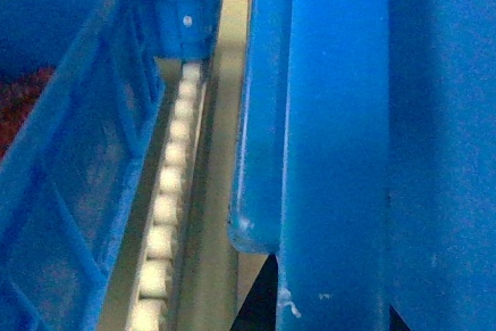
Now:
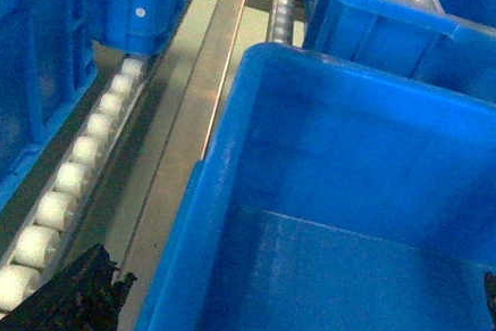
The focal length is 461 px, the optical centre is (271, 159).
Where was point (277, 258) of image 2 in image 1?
hidden
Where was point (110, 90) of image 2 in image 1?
[180, 97]
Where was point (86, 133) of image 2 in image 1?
[171, 140]
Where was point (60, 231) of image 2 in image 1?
[176, 227]
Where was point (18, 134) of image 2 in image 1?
[122, 155]
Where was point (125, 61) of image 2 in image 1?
[184, 68]
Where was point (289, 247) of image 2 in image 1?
hidden
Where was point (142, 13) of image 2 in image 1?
[189, 21]
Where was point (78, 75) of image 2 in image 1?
[152, 91]
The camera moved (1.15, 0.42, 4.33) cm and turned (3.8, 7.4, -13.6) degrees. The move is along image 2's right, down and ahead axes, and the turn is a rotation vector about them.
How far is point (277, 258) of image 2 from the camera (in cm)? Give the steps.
Same point in image 1: hidden, so can't triangulate
Depth by eye ≈ 38.6 cm
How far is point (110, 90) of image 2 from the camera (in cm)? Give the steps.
Same point in image 1: (180, 97)
Lens distortion: small
With the camera's turn undone = (180, 97) rotated by (-3.8, -7.4, 13.6) degrees = (132, 99)
Disparity in x = 132 − 110 = 22 px
Pixels from centre = 132 − 271 = -139 px
Depth = (focal length × move right − pixels from centre × move ahead) ÷ disparity = (461 × 1.15 − (-139) × 4.33) ÷ 22 = (530.15 − (-601.87)) ÷ 22 = 1132.02 ÷ 22 = 51.5 cm
